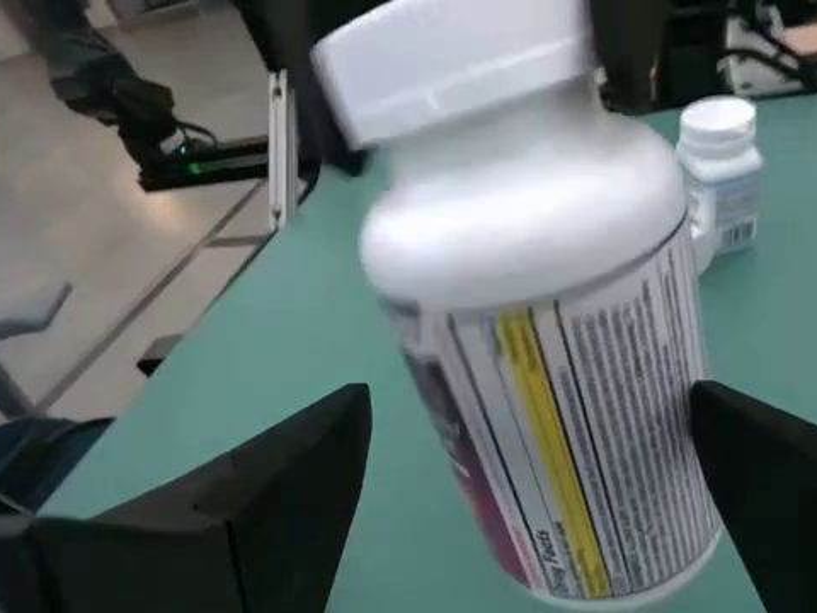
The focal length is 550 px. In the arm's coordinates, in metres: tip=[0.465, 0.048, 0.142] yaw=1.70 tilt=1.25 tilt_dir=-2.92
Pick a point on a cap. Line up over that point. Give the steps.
Cap: pixel (428, 60)
Going straight down, the gripper lands at: (527, 401)
Offset right in the picture ≈ 0.001 m
Offset up in the picture ≈ 0.006 m
Picture right, in the arm's axes = (cos(yaw), sin(yaw)) = (cos(1.70), sin(1.70)) = (-0.129, 0.992)
Picture up, in the arm's axes = (-sin(yaw), cos(yaw)) = (-0.992, -0.129)
Move = offset right × picture right + offset up × picture up = 0.001 × (-0.129, 0.992) + 0.006 × (-0.992, -0.129) = (-0.006, 0.000) m
Target = tip + move = (0.465, 0.048) + (-0.006, 0.000) = (0.459, 0.048) m
Distance to move = √((-0.006)² + 0.000²) = 0.006 m
Lined up before the move (within 0.02 m)? 0.006 < 0.02, so yes
